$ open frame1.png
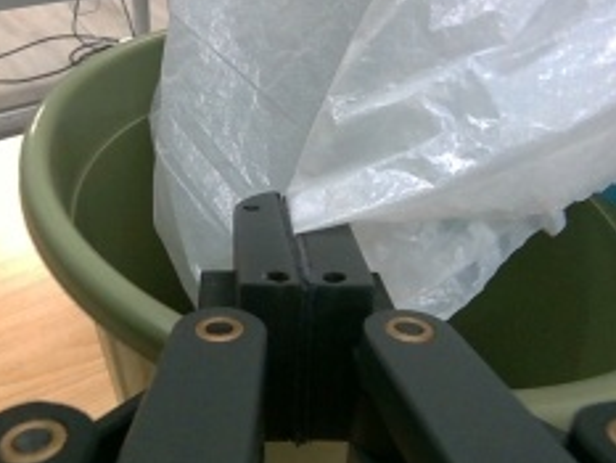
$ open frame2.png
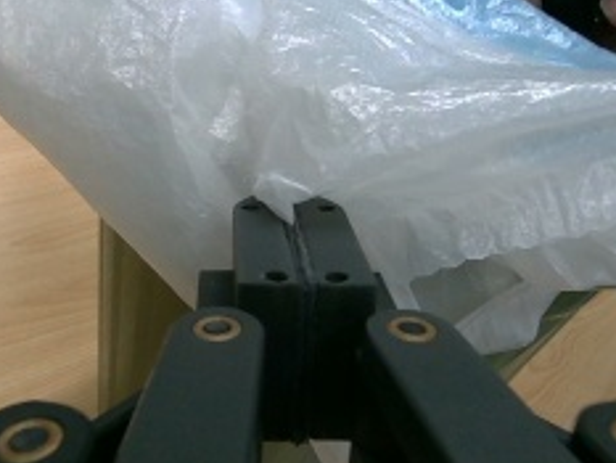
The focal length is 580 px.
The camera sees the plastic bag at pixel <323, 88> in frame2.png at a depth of 14.1cm.
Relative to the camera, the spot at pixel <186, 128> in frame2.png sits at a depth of 14.7cm.
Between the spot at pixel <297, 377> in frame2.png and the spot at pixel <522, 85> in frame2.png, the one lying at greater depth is the spot at pixel <522, 85> in frame2.png.
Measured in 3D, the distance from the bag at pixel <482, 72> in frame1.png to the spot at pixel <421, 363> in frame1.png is 8.1cm.
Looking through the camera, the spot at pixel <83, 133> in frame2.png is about 15.2cm away.
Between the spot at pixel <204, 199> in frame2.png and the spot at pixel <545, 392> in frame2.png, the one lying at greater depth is the spot at pixel <545, 392> in frame2.png.
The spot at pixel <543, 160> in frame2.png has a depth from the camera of 14.0cm.
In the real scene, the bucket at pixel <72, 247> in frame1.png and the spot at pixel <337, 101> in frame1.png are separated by 7.0cm, point to point.
